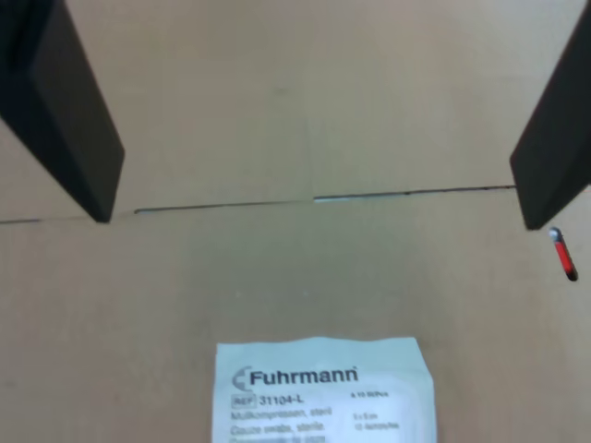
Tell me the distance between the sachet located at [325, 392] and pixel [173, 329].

67 millimeters

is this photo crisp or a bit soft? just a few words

a bit soft and blurry

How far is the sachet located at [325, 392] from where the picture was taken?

217 millimeters

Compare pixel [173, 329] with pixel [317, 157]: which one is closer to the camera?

pixel [173, 329]

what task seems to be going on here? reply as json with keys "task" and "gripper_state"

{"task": "probably picking up the gauze packet", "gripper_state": "open"}

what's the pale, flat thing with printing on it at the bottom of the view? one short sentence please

it's a packet of sterile gauze swabs.

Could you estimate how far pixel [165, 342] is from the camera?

229 millimeters

